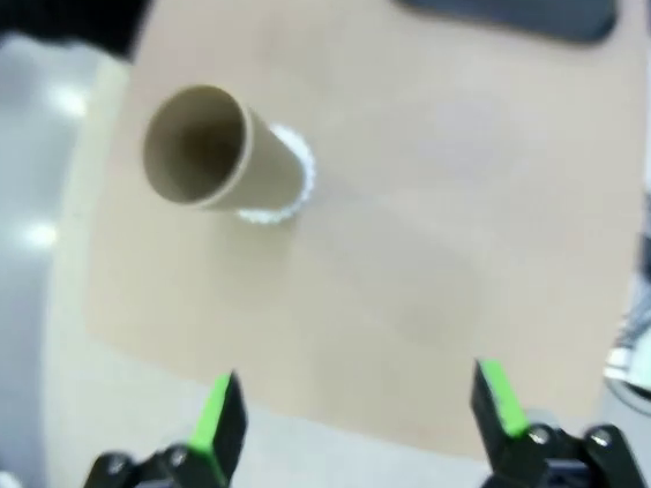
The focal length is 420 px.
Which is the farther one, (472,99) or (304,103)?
(304,103)

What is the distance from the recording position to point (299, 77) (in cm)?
40.9

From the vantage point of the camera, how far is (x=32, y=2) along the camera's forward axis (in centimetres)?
44.1

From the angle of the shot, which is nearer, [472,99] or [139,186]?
[472,99]

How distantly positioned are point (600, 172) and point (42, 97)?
1.931 metres

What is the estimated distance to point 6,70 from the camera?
4.950 feet

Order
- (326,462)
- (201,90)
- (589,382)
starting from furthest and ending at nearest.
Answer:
(326,462) > (589,382) > (201,90)

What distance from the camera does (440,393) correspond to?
1.238 feet

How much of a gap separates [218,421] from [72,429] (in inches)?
28.27

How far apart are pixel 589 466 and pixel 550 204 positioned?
12.79 inches

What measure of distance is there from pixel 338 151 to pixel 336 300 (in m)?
0.143

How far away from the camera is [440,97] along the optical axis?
377mm

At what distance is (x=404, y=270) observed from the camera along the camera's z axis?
15.17 inches

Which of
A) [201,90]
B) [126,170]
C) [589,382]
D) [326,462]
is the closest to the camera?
[201,90]

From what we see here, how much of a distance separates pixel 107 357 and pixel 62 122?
1.298 meters

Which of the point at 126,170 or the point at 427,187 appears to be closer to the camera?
the point at 427,187

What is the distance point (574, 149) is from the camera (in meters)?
0.347

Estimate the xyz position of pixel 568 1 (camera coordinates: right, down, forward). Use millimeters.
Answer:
(258, -256, 341)

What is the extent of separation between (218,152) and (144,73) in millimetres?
212

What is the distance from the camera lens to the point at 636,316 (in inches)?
16.84

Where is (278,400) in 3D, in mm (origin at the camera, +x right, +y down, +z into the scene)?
(-48, 162, 414)

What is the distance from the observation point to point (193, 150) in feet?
1.046

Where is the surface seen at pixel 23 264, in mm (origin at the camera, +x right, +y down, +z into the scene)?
(-1191, 86, 1366)
